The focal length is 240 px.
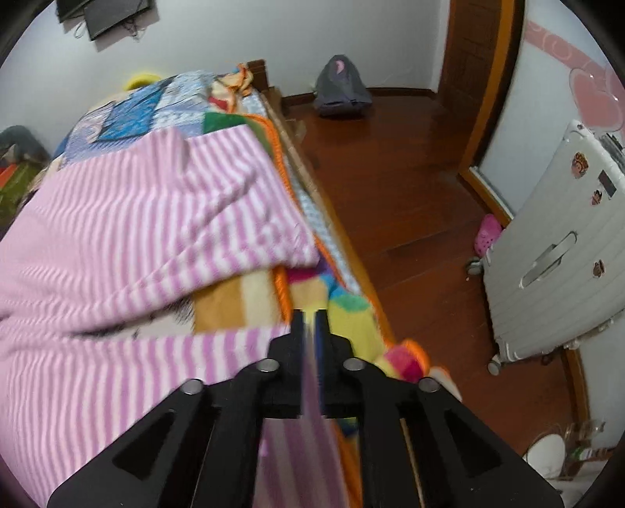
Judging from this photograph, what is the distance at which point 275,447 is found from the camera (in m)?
0.097

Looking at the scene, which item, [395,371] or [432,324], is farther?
[432,324]

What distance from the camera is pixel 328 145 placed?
112.0cm

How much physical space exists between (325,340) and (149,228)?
0.625 feet

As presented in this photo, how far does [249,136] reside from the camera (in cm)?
27.4

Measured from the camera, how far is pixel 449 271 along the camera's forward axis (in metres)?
0.716

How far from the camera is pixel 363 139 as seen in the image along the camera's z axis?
113.5cm

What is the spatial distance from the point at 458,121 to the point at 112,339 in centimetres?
206.1

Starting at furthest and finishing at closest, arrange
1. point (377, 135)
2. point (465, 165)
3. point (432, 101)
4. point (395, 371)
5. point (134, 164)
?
point (432, 101)
point (377, 135)
point (465, 165)
point (134, 164)
point (395, 371)

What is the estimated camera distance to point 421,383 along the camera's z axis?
0.066m

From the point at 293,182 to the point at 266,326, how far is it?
0.270 meters

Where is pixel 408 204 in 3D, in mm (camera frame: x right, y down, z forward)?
(416, -224, 881)

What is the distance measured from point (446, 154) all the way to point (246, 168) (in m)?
1.283

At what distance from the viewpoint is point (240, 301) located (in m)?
0.159

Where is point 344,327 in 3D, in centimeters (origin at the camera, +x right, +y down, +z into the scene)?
(3.2, 5.3, 18.6)

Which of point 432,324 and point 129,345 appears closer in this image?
point 129,345

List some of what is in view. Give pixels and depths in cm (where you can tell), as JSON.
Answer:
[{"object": "colourful patchwork blanket", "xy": [344, 309], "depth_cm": 19.9}, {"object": "grey bag", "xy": [342, 88], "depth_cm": 113.2}, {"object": "pale suitcase", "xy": [555, 266]}]

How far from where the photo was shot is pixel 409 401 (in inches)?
2.48
